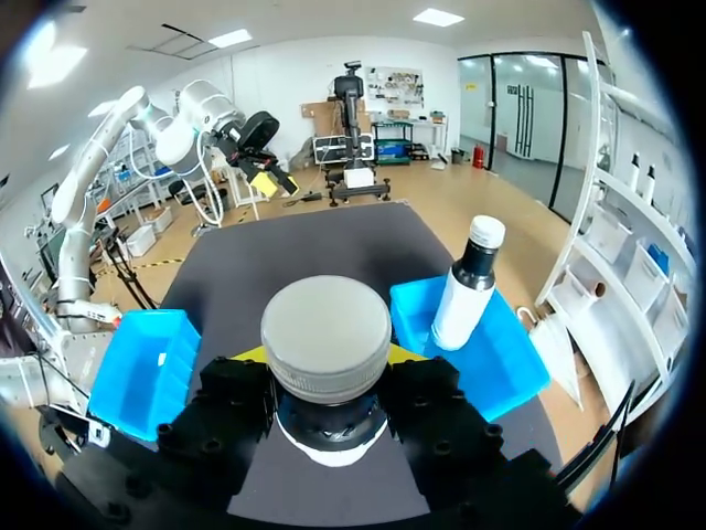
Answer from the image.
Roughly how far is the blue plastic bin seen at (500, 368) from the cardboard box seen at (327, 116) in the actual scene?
389.8cm
